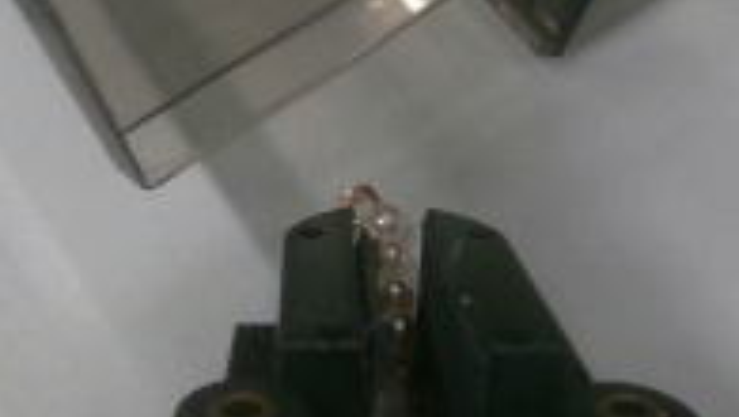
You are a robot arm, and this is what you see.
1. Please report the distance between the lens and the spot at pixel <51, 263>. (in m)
0.113
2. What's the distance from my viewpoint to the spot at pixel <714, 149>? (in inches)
5.1
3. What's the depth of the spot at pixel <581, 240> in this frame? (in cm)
12.2
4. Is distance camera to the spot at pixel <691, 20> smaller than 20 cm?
Yes
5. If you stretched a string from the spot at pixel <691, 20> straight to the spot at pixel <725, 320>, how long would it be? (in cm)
5.0
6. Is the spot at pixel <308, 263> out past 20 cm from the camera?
No
